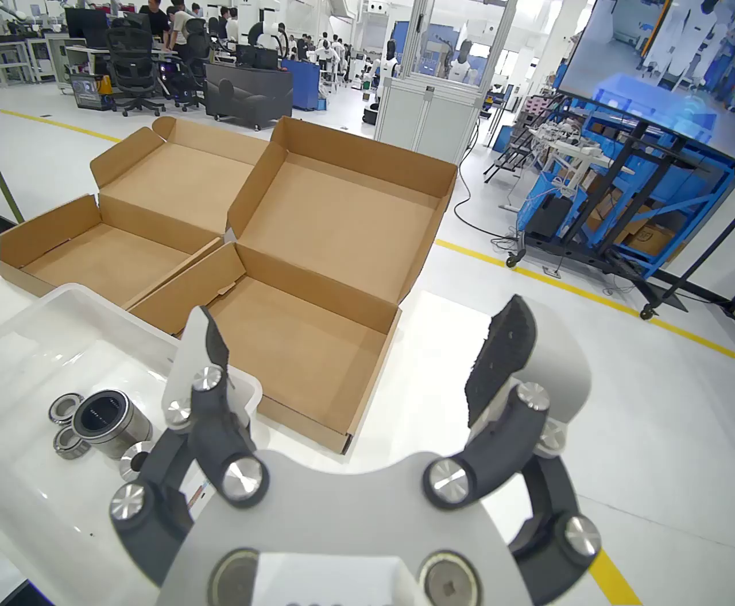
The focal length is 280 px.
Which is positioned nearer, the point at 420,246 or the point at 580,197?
the point at 420,246

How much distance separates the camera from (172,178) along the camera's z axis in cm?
55.4

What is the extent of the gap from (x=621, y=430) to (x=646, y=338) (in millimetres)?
850

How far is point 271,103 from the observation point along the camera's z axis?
2.94 metres

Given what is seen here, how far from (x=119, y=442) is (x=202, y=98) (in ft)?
14.09

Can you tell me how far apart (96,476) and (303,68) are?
180.04 inches

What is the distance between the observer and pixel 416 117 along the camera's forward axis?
2.49 metres

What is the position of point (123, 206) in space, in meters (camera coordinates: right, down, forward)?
(-0.467, -0.166, 0.512)

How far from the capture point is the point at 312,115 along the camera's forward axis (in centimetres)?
401.4

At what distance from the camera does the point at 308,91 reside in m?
3.82

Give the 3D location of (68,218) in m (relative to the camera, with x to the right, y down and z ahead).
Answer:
(-0.559, -0.139, 0.480)

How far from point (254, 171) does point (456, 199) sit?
2.46 meters

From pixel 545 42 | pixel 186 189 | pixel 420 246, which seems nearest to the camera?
pixel 420 246

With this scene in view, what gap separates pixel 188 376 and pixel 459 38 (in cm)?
314.1

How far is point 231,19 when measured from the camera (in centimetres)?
288.8

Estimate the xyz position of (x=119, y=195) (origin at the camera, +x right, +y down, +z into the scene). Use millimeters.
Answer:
(-479, -189, 514)

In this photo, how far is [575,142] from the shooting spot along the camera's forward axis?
5.607 feet

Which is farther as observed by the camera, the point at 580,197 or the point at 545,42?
the point at 545,42

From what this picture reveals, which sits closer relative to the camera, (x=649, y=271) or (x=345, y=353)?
(x=345, y=353)

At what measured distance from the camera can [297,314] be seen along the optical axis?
0.46 metres

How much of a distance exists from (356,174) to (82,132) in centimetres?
343.8

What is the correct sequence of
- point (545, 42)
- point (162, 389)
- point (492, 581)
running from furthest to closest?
point (545, 42) > point (162, 389) > point (492, 581)

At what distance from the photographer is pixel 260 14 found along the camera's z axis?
2523 mm
